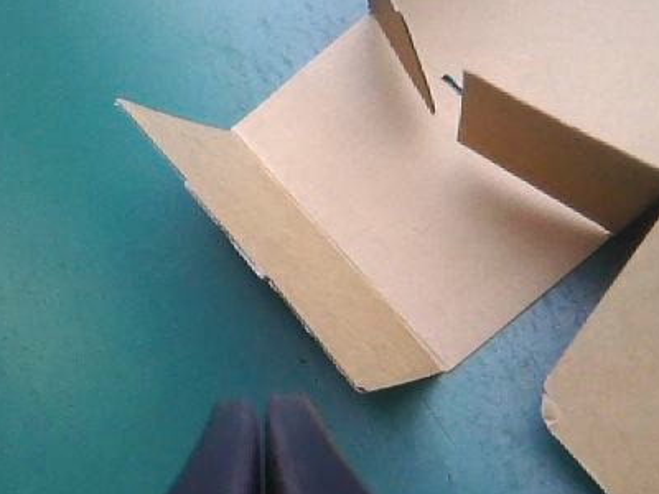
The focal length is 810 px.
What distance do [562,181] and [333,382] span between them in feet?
0.45

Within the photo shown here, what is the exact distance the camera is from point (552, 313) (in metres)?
0.38

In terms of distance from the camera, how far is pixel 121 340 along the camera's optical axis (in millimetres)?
407

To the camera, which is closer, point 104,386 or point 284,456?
point 284,456

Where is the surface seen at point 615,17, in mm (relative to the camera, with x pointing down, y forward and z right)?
(-112, 414, 137)

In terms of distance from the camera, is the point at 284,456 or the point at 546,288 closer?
the point at 284,456

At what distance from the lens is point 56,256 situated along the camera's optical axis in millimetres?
425

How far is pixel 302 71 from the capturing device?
434mm

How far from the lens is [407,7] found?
17.05 inches

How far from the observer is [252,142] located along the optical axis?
428mm

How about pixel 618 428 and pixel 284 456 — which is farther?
pixel 618 428

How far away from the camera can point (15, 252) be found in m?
0.43

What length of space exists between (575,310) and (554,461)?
6.8cm

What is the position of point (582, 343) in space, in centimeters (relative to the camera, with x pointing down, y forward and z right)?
(4.3, 37.4, 11.0)

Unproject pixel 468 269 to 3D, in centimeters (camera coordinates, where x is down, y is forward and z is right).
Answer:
(1.0, 39.3, 6.5)

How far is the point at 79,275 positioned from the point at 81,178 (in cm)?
5.5

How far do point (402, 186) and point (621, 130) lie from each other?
0.338ft

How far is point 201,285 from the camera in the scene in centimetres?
40.8

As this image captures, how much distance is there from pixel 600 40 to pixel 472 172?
0.292 ft

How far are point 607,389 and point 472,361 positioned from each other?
0.06m

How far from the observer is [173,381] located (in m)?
0.40
